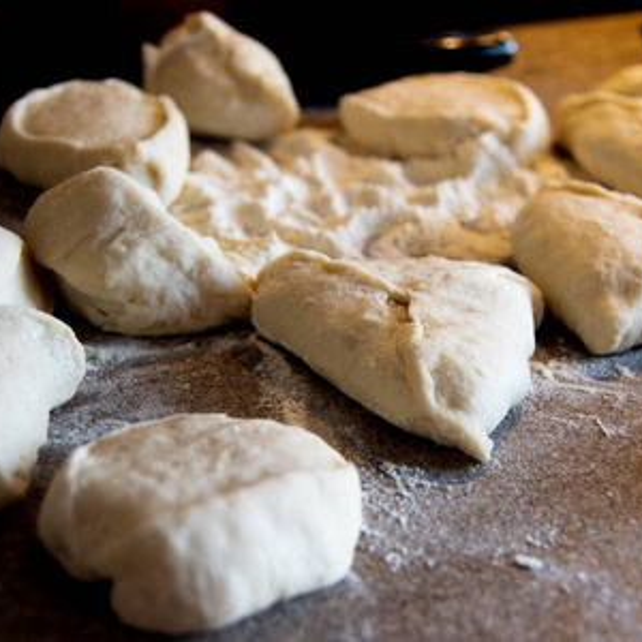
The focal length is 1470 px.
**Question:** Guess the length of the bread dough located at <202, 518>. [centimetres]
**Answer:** Approx. 8.9 cm

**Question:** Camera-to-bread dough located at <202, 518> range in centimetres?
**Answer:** Approx. 40.2 cm

